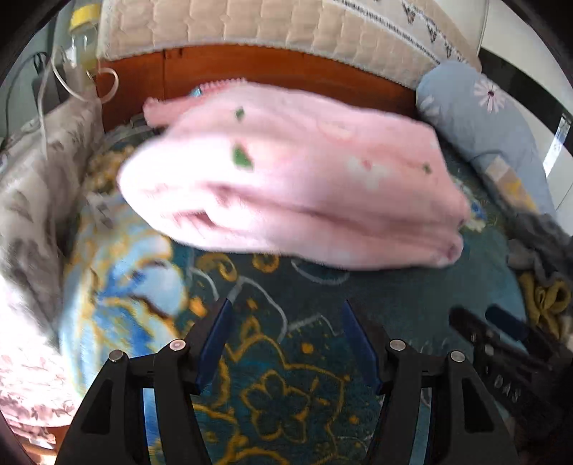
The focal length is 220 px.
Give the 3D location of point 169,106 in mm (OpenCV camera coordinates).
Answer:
(-153, -184, 219)

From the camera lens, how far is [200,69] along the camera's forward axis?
0.269 meters

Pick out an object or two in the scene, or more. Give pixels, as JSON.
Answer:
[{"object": "grey patterned cloth", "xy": [39, 186]}]

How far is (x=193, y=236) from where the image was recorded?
0.122 m

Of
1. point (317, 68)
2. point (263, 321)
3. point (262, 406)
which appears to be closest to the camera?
point (262, 406)

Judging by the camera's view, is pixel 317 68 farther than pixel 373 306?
Yes

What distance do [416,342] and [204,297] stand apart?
0.427 ft

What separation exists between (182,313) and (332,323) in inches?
3.13

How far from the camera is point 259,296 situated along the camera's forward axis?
0.115 metres

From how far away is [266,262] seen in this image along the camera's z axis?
0.130m

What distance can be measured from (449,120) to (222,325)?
2.502 ft

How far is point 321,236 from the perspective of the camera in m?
0.120

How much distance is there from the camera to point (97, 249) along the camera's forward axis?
0.104 m

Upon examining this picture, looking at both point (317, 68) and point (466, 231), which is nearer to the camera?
point (466, 231)

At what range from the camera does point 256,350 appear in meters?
0.096

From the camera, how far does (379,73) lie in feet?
1.341

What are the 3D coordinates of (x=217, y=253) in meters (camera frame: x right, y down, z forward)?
(-0.040, 0.005, 0.127)

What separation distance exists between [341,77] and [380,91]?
15.4cm
